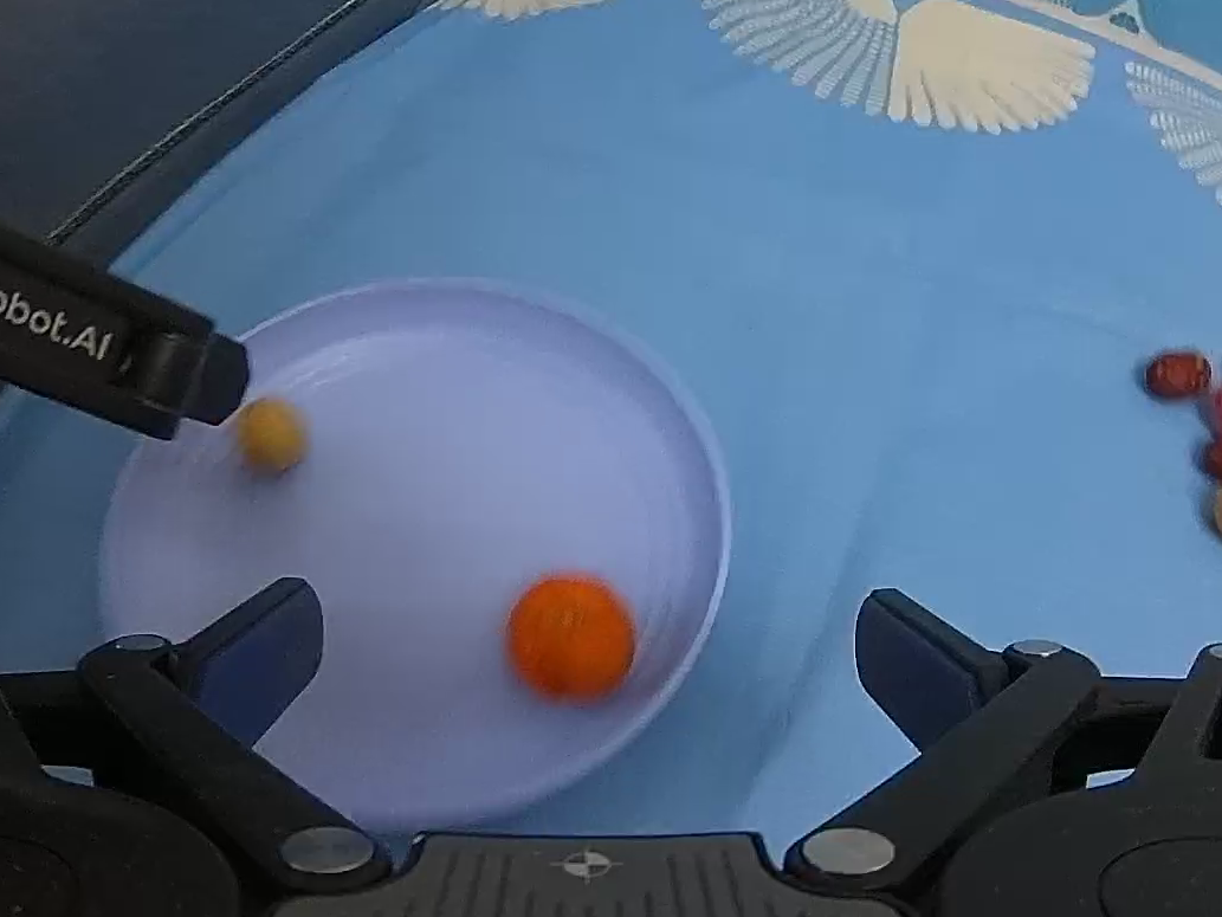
### Looking at the orange near [574, 634] and the yellow-brown fruit near [269, 431], which would measure shorter in length if you took a ruler to it?
a. the orange b. the yellow-brown fruit
b.

### Given the location of the pale blue plate near [477, 349], what camera-frame translation (left/right, up/down, forward/back) would bring the orange near [574, 634] to it?
a. right: 37 mm, up: 81 mm, forward: 89 mm b. left: 37 mm, down: 81 mm, forward: 89 mm c. right: 37 mm, down: 81 mm, forward: 89 mm d. left: 37 mm, up: 81 mm, forward: 89 mm
d.

### To put the pale blue plate near [477, 349] where the yellow-brown fruit near [269, 431] is, should it go right or left in the photo?
a. right b. left
b.

### To put the orange near [574, 634] at the yellow-brown fruit near [269, 431], which way in the frame must it move? Choose up or down.
a. up b. down
a.

